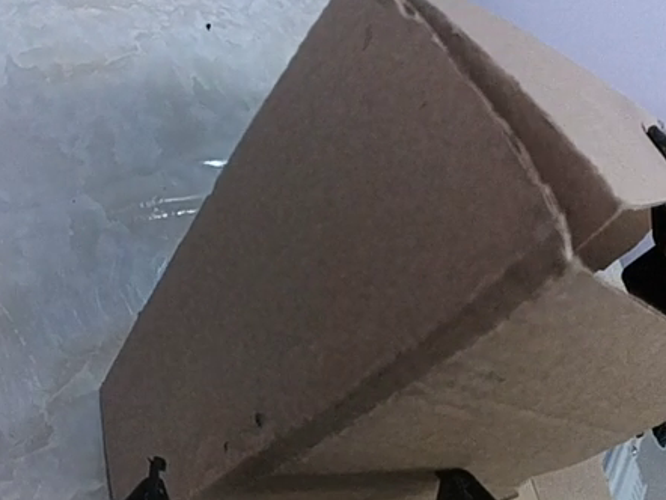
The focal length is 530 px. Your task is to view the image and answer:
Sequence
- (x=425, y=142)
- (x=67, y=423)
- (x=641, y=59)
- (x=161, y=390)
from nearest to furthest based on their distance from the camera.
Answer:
1. (x=425, y=142)
2. (x=161, y=390)
3. (x=67, y=423)
4. (x=641, y=59)

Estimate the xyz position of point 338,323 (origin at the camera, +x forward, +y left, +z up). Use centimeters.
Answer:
(7.8, -0.1, -1.1)

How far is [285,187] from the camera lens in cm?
9.7

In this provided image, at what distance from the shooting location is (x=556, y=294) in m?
0.057

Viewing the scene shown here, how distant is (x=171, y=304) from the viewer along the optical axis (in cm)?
13.5

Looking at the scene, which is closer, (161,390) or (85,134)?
(161,390)

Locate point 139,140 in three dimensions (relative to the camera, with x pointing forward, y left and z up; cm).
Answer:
(25.1, 9.7, 5.5)

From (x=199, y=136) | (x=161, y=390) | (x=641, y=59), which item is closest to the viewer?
(x=161, y=390)

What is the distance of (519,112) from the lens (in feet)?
0.213

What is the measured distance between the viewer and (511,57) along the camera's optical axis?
0.252 ft

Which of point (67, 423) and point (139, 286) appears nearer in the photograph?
point (67, 423)

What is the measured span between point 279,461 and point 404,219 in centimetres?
4.6

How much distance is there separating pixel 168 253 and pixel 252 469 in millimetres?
164

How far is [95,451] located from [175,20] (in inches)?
10.04

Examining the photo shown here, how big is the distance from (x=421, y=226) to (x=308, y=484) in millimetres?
56

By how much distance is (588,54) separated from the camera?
67.3 cm

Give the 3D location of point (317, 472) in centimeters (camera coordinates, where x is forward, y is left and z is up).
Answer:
(8.9, 0.2, -4.0)

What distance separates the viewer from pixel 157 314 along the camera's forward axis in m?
0.143

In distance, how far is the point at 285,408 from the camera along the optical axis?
3.29 inches

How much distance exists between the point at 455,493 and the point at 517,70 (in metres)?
0.072

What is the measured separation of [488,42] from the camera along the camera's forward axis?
0.075 meters

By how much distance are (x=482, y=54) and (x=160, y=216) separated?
0.202 meters

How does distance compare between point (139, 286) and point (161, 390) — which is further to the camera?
point (139, 286)
